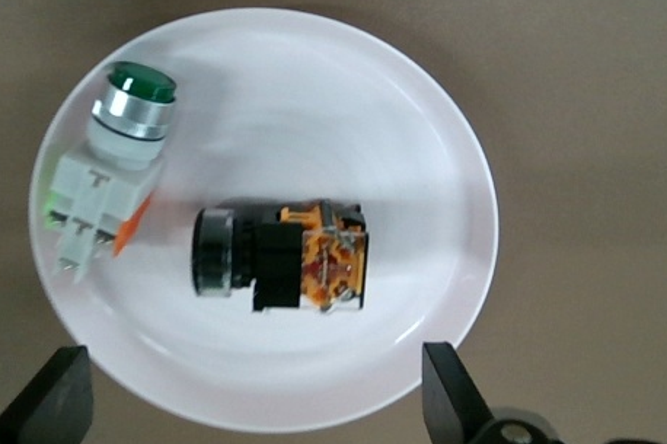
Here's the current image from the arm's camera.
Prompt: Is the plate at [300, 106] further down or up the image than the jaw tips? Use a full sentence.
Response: The plate at [300, 106] is further up in the image.

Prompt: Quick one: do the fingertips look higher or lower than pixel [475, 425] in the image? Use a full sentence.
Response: The fingertips are higher in the image.

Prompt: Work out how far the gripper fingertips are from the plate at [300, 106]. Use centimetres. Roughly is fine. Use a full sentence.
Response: The plate at [300, 106] is located 10 cm from the end effector's fingertips.

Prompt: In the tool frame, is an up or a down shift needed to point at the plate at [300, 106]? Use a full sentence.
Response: For pointing at the plate at [300, 106], the required vertical shift in gripper coordinates is up.

